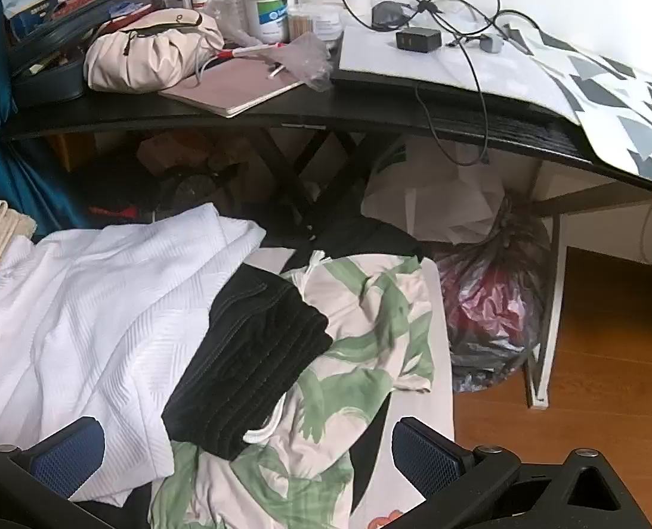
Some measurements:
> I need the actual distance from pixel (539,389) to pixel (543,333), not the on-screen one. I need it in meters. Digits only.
0.119
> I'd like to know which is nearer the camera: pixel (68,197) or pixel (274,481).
pixel (274,481)
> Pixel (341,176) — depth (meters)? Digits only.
0.611
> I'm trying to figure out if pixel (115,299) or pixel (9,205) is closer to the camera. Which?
pixel (115,299)
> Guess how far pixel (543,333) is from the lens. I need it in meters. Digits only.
0.862
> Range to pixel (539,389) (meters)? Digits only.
0.849
